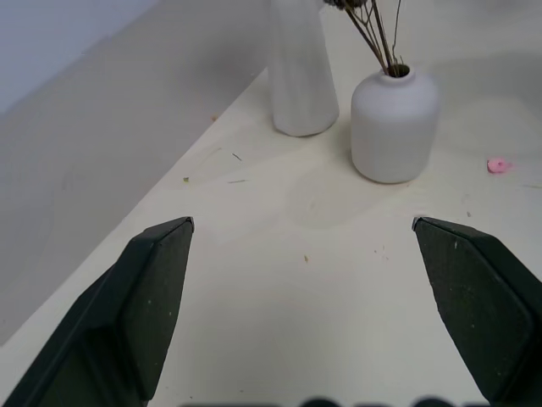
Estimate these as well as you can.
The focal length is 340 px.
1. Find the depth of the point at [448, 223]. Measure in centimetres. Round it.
10 cm from the camera.
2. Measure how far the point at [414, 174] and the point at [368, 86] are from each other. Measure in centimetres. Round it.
Estimated: 9 cm.
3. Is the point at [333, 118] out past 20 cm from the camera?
Yep.
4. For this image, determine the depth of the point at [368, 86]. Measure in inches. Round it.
Approximately 10 in.
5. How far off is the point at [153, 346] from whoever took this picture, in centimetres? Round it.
Looks like 7 cm.
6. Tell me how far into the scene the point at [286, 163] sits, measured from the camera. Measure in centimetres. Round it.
About 33 cm.
